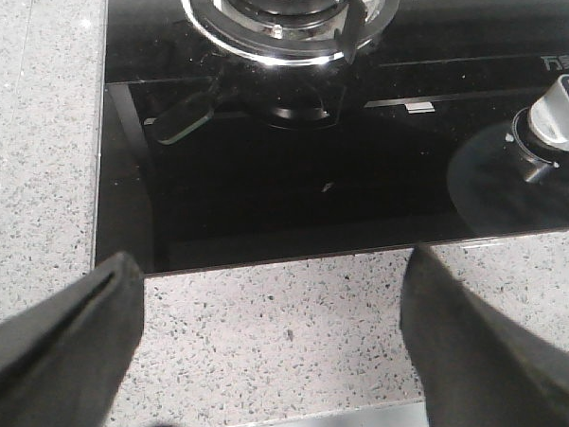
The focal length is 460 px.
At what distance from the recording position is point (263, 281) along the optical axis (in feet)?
0.918

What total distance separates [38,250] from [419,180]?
245 millimetres

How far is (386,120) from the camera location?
13.28 inches

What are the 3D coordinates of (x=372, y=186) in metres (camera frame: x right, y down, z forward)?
(0.059, -0.018, 0.311)

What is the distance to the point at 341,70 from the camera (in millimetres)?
356

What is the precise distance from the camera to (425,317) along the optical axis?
10.5cm

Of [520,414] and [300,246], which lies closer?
[520,414]

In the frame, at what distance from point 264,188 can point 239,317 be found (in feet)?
0.278

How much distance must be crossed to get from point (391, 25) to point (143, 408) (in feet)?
1.093

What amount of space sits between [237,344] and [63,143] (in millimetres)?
178

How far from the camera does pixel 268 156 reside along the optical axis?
317 mm

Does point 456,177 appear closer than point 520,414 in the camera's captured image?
No

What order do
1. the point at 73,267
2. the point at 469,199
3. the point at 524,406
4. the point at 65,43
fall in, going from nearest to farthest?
the point at 524,406
the point at 73,267
the point at 469,199
the point at 65,43

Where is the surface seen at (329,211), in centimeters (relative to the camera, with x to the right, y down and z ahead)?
(2.9, -0.1, 30.1)

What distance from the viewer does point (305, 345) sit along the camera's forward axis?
26.6cm

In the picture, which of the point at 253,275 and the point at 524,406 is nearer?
the point at 524,406

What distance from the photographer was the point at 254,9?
349 millimetres

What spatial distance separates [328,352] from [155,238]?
122mm

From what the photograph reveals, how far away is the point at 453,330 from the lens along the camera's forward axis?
93mm

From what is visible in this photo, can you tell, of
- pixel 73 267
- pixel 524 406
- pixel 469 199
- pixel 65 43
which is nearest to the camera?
pixel 524 406

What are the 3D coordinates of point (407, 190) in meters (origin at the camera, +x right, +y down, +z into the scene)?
(0.083, -0.015, 0.312)

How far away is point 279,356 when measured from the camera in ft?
0.861

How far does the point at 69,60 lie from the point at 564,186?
14.50 inches
